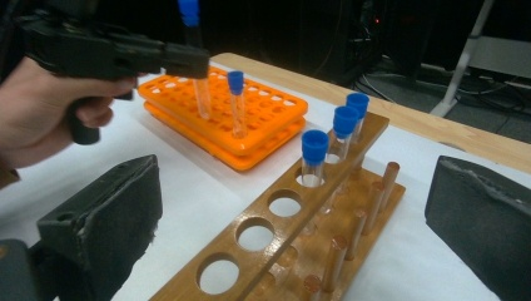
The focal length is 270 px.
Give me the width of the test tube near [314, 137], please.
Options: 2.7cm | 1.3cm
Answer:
1.3cm
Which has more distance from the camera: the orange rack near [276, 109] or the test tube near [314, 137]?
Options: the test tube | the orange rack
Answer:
the orange rack
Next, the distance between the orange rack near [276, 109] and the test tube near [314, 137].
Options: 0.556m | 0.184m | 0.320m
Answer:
0.184m
